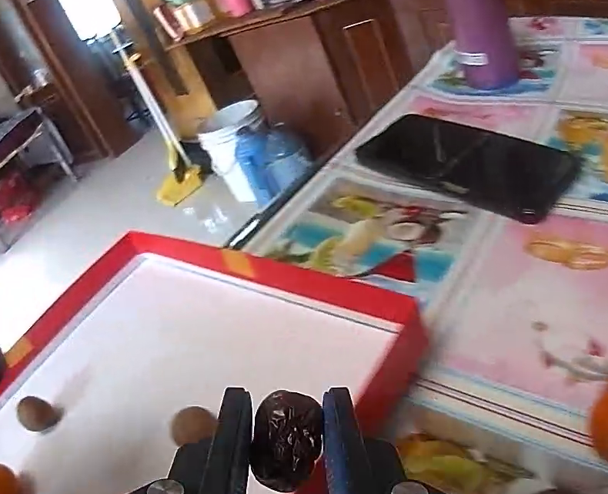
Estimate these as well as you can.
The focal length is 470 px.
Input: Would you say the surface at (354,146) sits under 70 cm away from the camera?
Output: Yes
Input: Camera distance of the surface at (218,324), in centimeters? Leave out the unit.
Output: 28
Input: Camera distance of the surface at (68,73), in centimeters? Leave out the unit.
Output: 317
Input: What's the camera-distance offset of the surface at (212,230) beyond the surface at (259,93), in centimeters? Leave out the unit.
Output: 26
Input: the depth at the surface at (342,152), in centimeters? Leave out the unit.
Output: 40
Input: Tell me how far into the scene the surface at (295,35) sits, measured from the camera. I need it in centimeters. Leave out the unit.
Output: 143
